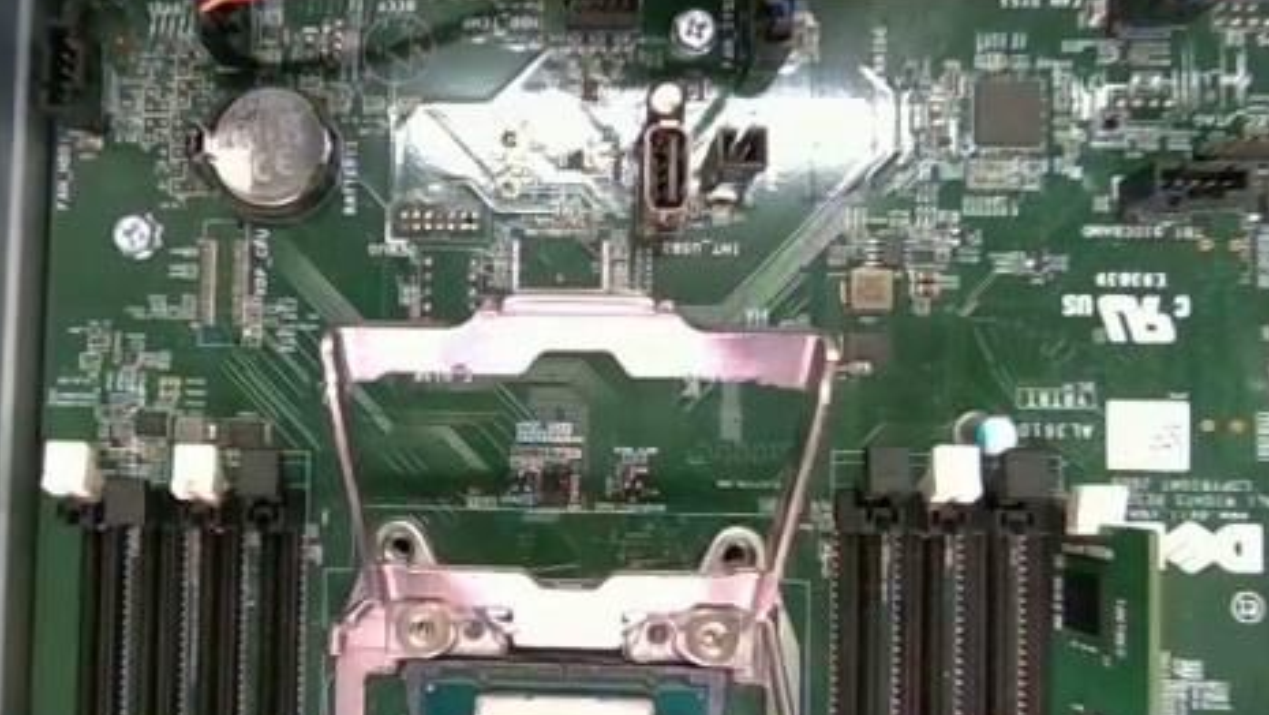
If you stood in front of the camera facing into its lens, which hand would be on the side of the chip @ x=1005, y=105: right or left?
left
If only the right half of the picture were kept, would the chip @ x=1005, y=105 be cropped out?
no
